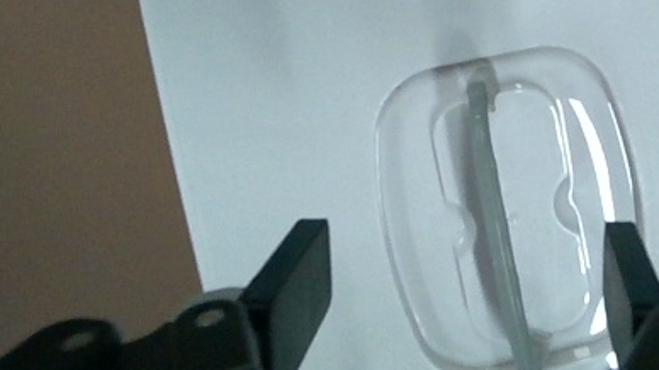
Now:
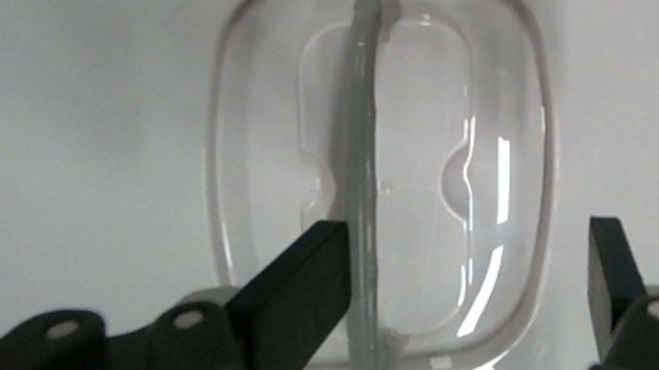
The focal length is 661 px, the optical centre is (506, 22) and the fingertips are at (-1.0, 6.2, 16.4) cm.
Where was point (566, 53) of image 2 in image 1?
[629, 92]
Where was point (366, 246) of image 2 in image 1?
[508, 265]
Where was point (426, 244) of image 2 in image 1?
[552, 259]
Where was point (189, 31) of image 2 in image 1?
[352, 130]
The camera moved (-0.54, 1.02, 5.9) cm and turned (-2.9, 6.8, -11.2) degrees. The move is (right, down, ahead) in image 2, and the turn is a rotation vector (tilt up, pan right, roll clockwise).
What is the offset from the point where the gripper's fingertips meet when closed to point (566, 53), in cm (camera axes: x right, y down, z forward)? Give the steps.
Match in image 1: (629, 92)
Lens distortion: small
Without the rotation = (629, 92) rotated by (2.9, -6.8, 11.2) degrees = (537, 72)
Parallax in x = 537 - 566 = -29 px
Pixels from centre = 537 - 506 = 31 px
Depth = (focal length * move right - pixels from centre * move ahead) / parallax = (661 * (-0.54) - 31 * 5.9) / (-29) = (-356.94 - 182.9) / (-29) = -539.84 / (-29) = 18.6 cm
Right of the camera = (x - centre x) * depth / focal length = (566 - 506) * 18.6 / 661 = 1.7 cm
Down from the camera = (y - centre y) * depth / focal length = (53 - 22) * 18.6 / 661 = 0.9 cm
Offset = (right, down, depth) - fingertips = (1.7, 0.9, 18.6) - (-1.0, 6.2, 16.4) = (2.7, -5.3, 2.2) cm
Between the fingers? no
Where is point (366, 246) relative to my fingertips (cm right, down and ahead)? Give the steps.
Match in image 1: (508, 265)
Lens distortion: small
Without the rotation = (508, 265) rotated by (2.9, -6.8, 11.2) degrees = (386, 218)
Parallax in y = 218 - 246 = -28 px
Pixels from centre = 218 - 22 = 196 px
Depth = (focal length * move down - pixels from centre * move ahead) / parallax = (661 * 1.02 - 196 * 5.9) / (-28) = (674.22 - 1156.4) / (-28) = -482.18 / (-28) = 17.2 cm
Right of the camera = (x - centre x) * depth / focal length = (366 - 506) * 17.2 / 661 = -3.6 cm
Down from the camera = (y - centre y) * depth / focal length = (246 - 22) * 17.2 / 661 = 5.8 cm
Offset = (right, down, depth) - fingertips = (-3.6, 5.8, 17.2) - (-1.0, 6.2, 16.4) = (-2.6, -0.4, 0.8) cm
Between the fingers? maybe
